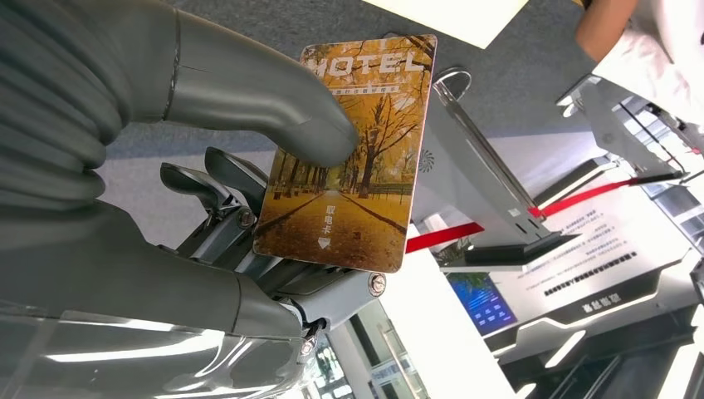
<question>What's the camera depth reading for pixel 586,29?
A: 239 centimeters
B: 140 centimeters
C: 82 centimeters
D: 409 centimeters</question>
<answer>C</answer>
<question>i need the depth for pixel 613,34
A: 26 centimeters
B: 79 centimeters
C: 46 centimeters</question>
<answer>B</answer>
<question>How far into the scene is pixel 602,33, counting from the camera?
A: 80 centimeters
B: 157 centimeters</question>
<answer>A</answer>
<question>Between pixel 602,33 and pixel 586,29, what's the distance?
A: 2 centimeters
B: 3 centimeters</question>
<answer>B</answer>
